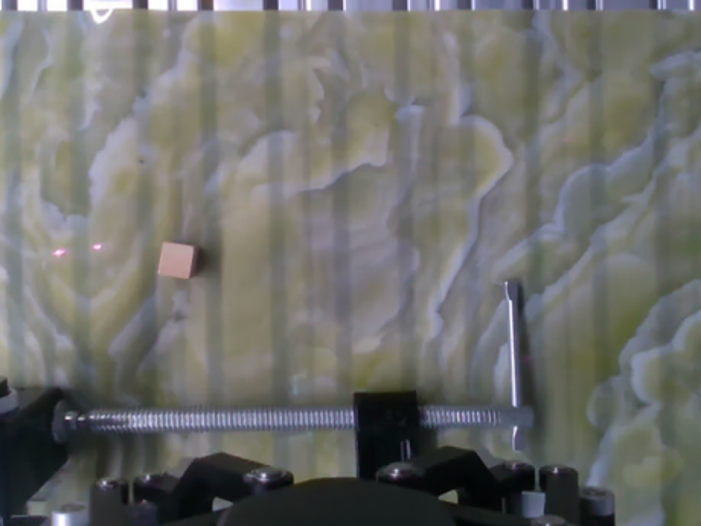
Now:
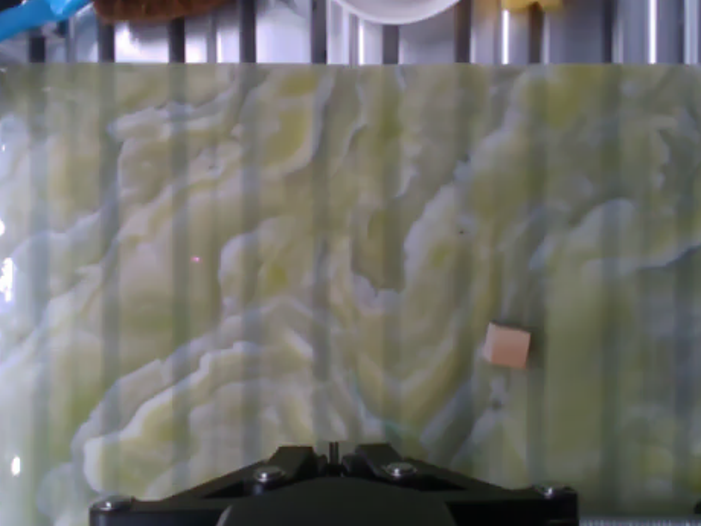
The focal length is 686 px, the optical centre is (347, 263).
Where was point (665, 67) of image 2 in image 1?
[318, 14]
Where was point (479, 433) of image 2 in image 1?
[162, 343]
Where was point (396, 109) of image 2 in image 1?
[80, 50]
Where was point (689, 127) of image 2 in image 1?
[340, 66]
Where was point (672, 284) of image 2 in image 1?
[330, 204]
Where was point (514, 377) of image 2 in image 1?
[194, 291]
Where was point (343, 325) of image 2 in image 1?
[35, 248]
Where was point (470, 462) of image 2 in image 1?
[154, 370]
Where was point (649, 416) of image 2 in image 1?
[314, 322]
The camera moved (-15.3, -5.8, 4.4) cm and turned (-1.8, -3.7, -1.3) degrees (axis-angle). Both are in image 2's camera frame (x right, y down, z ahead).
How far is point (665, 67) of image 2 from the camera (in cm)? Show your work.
In image 1: (318, 14)
Lens distortion: small
Without the rotation = (318, 14) rotated by (1.8, 3.7, 1.3) degrees = (368, -11)
Shift in x = 368 - 665 = -297 px
Pixels from centre = 368 - 347 = 21 px
Depth = (focal length * move right - pixels from centre * move ahead) / shift = (686 * (-15.3) - 21 * 4.4) / (-297) = (-10495.8 - 92.4) / (-297) = -10588.2 / (-297) = 35.7 cm
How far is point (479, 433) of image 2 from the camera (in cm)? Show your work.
In image 1: (162, 343)
Lens distortion: small
Without the rotation = (162, 343) rotated by (1.8, 3.7, 1.3) degrees = (208, 317)
Shift in x = 208 - 479 = -271 px
Pixels from centre = 208 - 347 = -139 px
Depth = (focal length * move right - pixels from centre * move ahead) / shift = (686 * (-15.3) - (-139) * 4.4) / (-271) = (-10495.8 - (-611.6)) / (-271) = -9884.2 / (-271) = 36.5 cm
